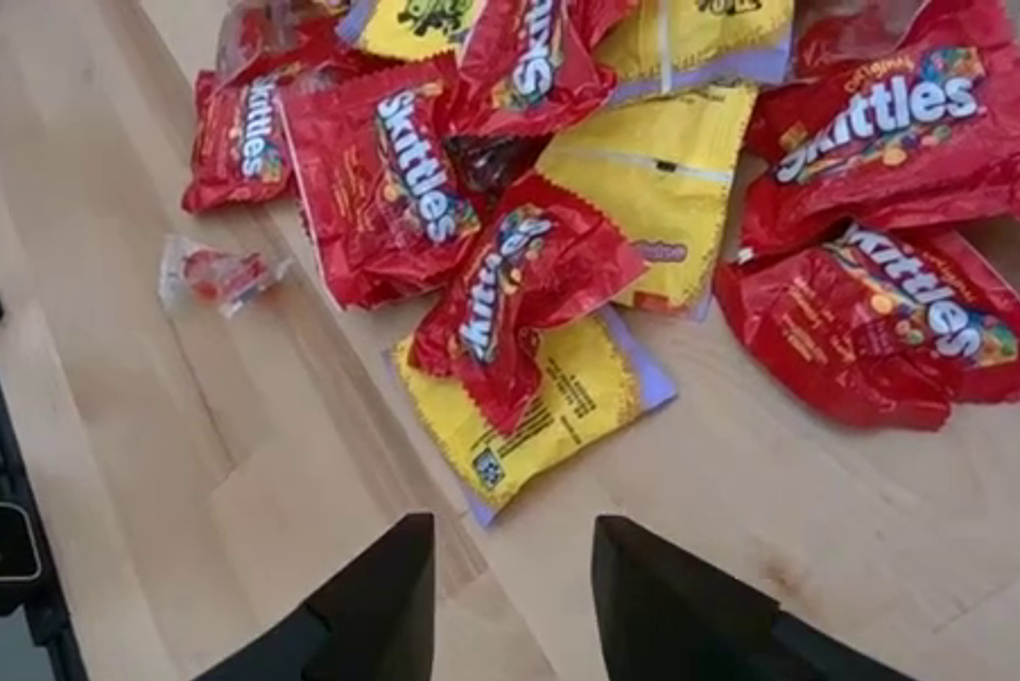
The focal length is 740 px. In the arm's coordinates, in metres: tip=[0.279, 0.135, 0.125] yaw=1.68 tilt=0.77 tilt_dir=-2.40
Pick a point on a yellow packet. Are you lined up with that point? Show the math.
Yellow packet: at (643, 159)
Spot straight below the gripper: (701, 564)
Error right in the picture: about -0.004 m
Error up in the picture: about 0.127 m
Picture right, in the arm's axes = (cos(yaw), sin(yaw)) = (cos(1.68), sin(1.68)) = (-0.109, 0.994)
Picture up, in the arm's axes = (-sin(yaw), cos(yaw)) = (-0.994, -0.109)
Move = error right * picture right + error up * picture up = -0.004 * (-0.109, 0.994) + 0.127 * (-0.994, -0.109) = (-0.126, -0.018) m
New position = tip + move = (0.279, 0.135) + (-0.126, -0.018) = (0.153, 0.117) m
Length of the move = sqrt((-0.126)^2 + (-0.018)^2) = 0.127 m
Lined up (within 0.02 m)? 0.127 >= 0.02, so no
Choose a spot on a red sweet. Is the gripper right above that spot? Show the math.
Red sweet: at (885, 324)
Spot straight below the gripper: (701, 564)
Error right in the picture: about 0.055 m
Error up in the picture: about 0.060 m
Picture right, in the arm's axes = (cos(yaw), sin(yaw)) = (cos(1.68), sin(1.68)) = (-0.109, 0.994)
Picture up, in the arm's axes = (-sin(yaw), cos(yaw)) = (-0.994, -0.109)
Move = error right * picture right + error up * picture up = 0.055 * (-0.109, 0.994) + 0.060 * (-0.994, -0.109) = (-0.066, 0.048) m
New position = tip + move = (0.279, 0.135) + (-0.066, 0.048) = (0.213, 0.183) m
Length of the move = sqrt((-0.066)^2 + 0.048^2) = 0.082 m
Lined up (within 0.02 m)? 0.082 >= 0.02, so no
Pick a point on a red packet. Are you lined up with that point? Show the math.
Red packet: at (392, 216)
Spot straight below the gripper: (701, 564)
Error right in the picture: about -0.091 m
Error up in the picture: about 0.124 m
Picture right, in the arm's axes = (cos(yaw), sin(yaw)) = (cos(1.68), sin(1.68)) = (-0.109, 0.994)
Picture up, in the arm's axes = (-sin(yaw), cos(yaw)) = (-0.994, -0.109)
Move = error right * picture right + error up * picture up = -0.091 * (-0.109, 0.994) + 0.124 * (-0.994, -0.109) = (-0.113, -0.104) m
New position = tip + move = (0.279, 0.135) + (-0.113, -0.104) = (0.166, 0.031) m
Length of the move = sqrt((-0.113)^2 + (-0.104)^2) = 0.154 m
Lined up (within 0.02 m)? 0.154 >= 0.02, so no
